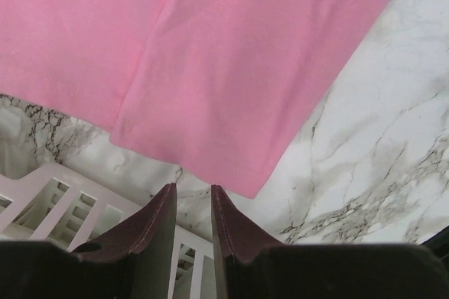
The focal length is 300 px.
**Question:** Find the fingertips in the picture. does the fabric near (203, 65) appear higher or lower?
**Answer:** higher

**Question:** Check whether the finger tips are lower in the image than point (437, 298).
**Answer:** no

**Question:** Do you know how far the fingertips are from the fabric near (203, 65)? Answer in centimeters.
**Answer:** 8.9 centimetres

